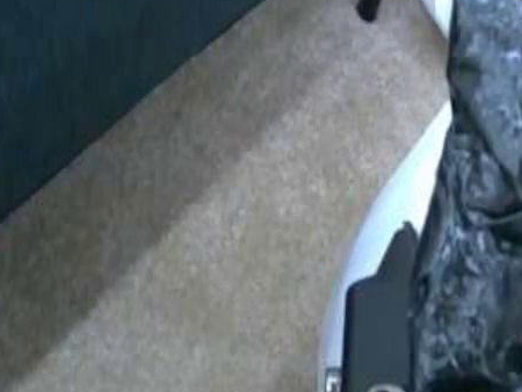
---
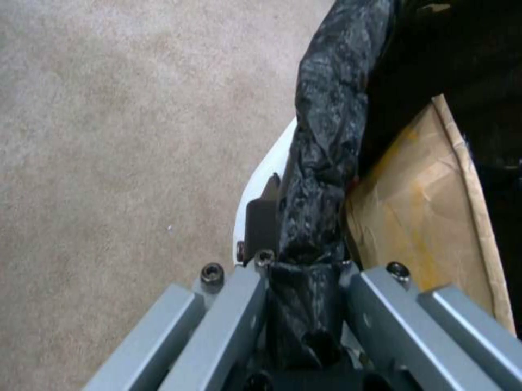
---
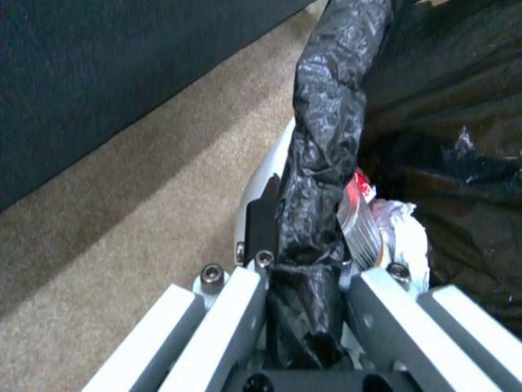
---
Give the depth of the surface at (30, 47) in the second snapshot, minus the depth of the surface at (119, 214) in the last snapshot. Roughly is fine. 13 centimeters
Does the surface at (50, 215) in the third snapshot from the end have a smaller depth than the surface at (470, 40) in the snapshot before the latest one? nope
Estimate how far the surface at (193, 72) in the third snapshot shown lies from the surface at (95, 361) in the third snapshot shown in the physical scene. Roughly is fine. ~32 centimeters
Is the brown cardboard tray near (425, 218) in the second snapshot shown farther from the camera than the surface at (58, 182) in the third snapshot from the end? nope
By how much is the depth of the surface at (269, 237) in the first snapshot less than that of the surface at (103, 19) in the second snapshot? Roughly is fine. 9 centimeters
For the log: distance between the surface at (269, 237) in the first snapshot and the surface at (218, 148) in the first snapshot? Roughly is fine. ~9 centimeters
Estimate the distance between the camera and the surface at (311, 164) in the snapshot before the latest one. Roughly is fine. ~10 centimeters
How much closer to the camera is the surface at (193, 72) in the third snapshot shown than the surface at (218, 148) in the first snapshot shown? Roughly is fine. 32 centimeters
